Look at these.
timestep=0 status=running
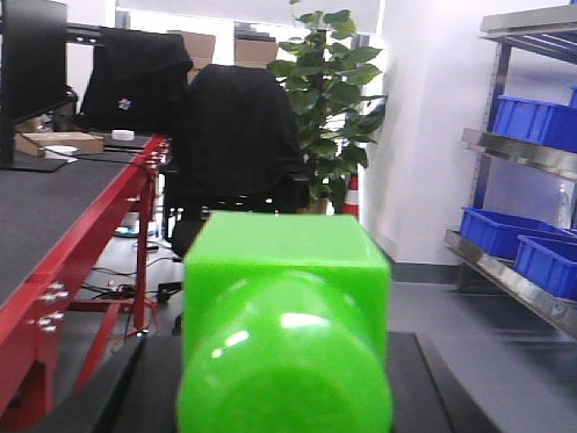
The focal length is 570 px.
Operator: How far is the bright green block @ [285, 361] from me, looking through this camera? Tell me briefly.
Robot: It's roughly 7.8 cm from the lens.
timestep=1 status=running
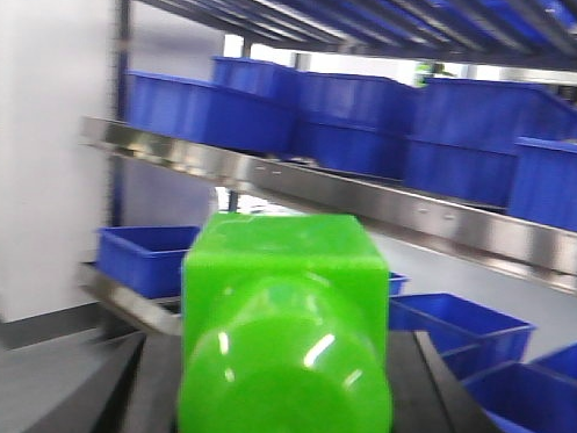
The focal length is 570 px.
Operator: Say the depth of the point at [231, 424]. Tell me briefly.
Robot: Roughly 8.4 cm from the viewpoint.
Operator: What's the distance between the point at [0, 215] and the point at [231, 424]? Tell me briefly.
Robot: ~229.3 cm
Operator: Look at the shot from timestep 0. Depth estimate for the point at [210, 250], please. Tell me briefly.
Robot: Depth: 9.3 cm.
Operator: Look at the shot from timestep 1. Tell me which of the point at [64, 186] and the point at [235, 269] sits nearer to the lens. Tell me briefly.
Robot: The point at [235, 269], I think.
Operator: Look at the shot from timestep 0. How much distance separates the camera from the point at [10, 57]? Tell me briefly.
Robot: The depth is 146.1 cm.
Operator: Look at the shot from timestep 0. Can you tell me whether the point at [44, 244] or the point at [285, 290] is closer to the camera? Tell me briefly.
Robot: The point at [285, 290], it seems.
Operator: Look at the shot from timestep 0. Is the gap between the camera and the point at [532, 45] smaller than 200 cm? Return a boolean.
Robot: false
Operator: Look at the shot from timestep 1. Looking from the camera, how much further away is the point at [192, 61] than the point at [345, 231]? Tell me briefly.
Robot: That's about 229.9 cm.
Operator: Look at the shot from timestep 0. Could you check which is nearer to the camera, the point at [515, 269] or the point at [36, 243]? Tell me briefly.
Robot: The point at [36, 243] is nearer.
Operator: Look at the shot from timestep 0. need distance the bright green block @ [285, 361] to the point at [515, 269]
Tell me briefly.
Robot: Just about 274.7 cm.
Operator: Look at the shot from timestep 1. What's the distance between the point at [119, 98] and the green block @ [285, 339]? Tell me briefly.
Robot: 220.3 cm
